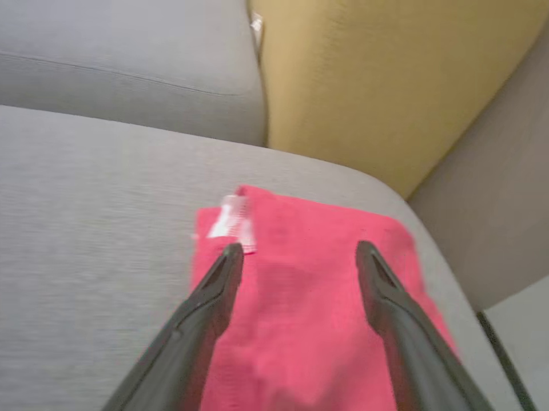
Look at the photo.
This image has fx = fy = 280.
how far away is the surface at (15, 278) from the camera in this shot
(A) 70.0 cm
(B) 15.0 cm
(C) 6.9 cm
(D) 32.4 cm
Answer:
B
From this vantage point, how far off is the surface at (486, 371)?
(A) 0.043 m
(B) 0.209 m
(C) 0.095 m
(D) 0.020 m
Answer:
B
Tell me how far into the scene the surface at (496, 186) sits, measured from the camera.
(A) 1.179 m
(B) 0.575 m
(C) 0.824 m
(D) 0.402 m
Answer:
D
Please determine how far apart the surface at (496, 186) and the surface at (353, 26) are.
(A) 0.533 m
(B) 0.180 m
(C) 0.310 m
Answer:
C
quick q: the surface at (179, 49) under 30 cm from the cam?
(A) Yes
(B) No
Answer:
B
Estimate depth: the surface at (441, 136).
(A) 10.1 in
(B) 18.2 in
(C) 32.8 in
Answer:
B
